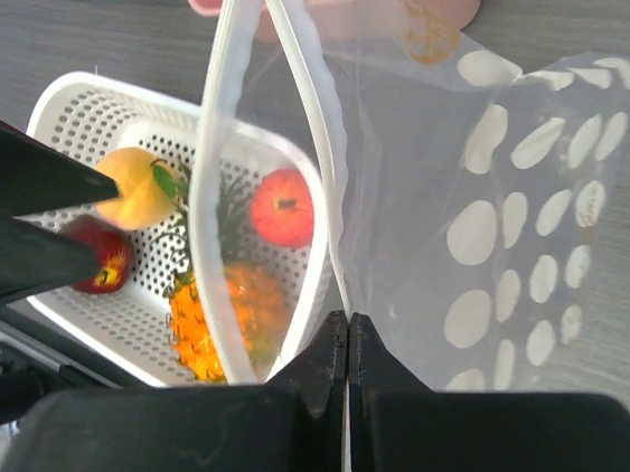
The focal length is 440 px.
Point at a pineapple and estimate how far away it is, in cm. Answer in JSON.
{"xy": [198, 347], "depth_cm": 35.3}
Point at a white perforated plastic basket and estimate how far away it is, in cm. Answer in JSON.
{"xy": [86, 116], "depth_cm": 45.0}
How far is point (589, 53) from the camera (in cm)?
31.9
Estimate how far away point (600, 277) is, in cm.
32.4
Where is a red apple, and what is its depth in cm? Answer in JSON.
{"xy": [112, 246], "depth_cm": 44.5}
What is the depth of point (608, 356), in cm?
32.5
